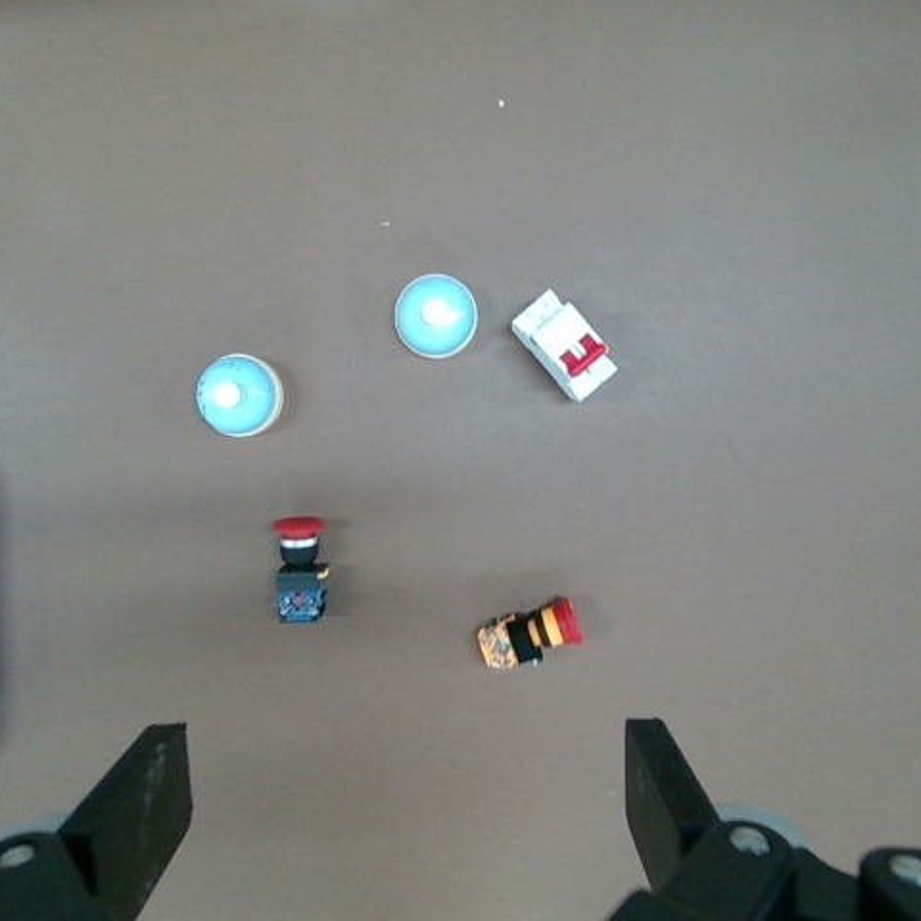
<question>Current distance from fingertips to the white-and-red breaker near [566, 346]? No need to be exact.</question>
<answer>15 inches from the fingertips.</answer>
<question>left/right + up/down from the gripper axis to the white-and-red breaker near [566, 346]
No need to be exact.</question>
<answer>It's 4 inches to the right and 4 inches up in the gripper's frame.</answer>
